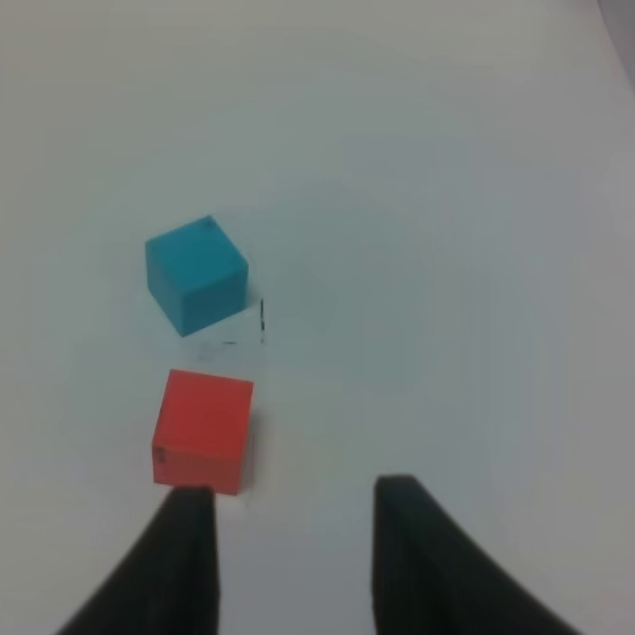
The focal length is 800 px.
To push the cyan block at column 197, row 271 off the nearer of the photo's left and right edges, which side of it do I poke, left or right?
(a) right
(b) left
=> (a)
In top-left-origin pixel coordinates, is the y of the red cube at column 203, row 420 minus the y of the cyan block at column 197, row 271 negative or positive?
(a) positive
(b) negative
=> (a)
